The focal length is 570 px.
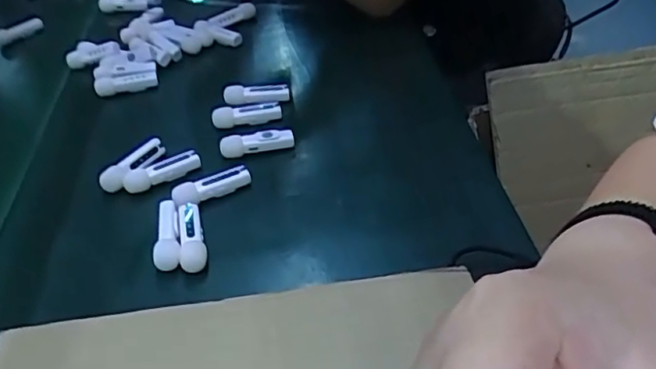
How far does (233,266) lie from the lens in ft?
1.387

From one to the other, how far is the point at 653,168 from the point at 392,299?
0.168 m

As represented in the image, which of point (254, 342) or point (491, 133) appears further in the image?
point (491, 133)

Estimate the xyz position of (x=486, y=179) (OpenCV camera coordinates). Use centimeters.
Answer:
(14.9, -0.5, 54.3)

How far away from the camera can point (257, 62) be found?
2.261 ft

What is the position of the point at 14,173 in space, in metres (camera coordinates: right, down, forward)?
(-0.319, -0.012, 0.585)

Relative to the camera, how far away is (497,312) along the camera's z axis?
0.506ft

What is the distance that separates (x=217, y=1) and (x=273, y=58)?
6.51 inches

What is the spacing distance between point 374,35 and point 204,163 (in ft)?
0.991

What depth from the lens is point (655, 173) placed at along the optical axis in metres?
0.322

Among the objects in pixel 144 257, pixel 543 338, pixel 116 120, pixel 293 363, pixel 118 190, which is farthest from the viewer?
pixel 116 120

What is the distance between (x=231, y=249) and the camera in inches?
17.10

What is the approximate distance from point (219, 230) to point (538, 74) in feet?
1.365

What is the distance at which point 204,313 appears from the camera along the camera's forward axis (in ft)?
1.165

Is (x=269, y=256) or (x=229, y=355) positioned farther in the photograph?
(x=269, y=256)

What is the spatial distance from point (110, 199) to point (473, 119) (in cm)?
40.1

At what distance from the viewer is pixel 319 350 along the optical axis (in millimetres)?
331

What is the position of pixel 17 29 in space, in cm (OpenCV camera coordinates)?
(-42.4, -21.2, 78.5)

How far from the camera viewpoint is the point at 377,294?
36.0 centimetres

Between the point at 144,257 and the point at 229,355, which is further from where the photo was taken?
the point at 144,257

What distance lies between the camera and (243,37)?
70.0 centimetres

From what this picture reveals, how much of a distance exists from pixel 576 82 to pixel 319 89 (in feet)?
1.018

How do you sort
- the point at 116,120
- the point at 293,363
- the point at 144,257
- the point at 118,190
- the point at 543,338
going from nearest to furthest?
the point at 543,338, the point at 293,363, the point at 144,257, the point at 118,190, the point at 116,120
